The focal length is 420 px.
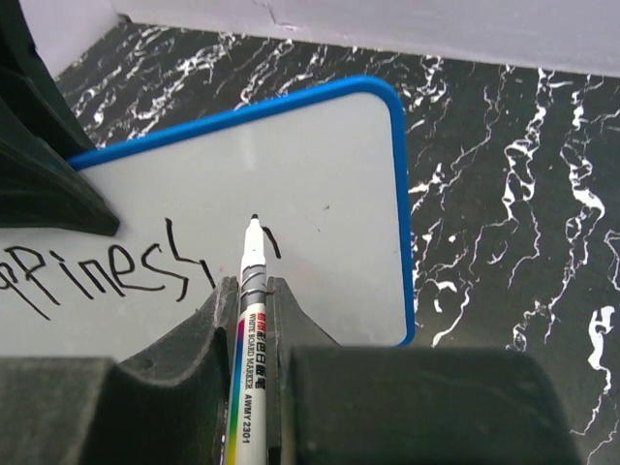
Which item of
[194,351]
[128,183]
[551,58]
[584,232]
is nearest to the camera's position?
[194,351]

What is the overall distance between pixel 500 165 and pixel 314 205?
283 mm

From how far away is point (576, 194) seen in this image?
1.284 ft

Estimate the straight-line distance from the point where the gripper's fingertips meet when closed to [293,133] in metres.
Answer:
0.077

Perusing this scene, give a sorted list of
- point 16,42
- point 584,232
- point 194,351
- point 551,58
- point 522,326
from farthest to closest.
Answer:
point 551,58 → point 584,232 → point 522,326 → point 16,42 → point 194,351

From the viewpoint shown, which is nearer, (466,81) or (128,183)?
(128,183)

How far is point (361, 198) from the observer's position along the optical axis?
21.4 cm

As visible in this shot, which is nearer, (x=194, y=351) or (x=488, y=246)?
(x=194, y=351)

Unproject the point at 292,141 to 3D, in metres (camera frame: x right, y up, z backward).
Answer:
(-0.009, 0.041, -0.191)

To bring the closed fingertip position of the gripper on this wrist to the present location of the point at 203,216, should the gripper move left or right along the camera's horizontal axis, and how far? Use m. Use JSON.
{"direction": "left", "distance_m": 0.034}

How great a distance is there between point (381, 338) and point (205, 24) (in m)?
0.619

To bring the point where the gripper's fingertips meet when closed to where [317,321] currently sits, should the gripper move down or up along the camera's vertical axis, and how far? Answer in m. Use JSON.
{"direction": "down", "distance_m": 0.037}

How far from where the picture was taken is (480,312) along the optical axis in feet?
1.119

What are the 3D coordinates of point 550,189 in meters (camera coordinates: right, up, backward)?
(0.217, 0.039, -0.398)

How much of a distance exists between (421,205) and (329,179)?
0.226m

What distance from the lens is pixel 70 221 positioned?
0.606 feet

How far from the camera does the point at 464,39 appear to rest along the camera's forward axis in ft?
1.700

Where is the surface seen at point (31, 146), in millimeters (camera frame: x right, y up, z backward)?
(-109, 34, -155)

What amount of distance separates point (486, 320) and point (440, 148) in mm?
191

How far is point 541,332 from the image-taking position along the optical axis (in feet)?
1.067

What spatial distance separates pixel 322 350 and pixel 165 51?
74.1 centimetres

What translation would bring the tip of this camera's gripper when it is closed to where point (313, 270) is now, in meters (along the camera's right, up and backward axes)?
(0.022, -0.003, -0.092)

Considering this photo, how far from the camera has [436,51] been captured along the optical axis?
544 millimetres

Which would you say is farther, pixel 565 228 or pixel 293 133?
pixel 565 228

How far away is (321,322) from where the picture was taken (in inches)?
10.61

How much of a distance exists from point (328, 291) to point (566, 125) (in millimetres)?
338

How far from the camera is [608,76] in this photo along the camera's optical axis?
47.1 centimetres
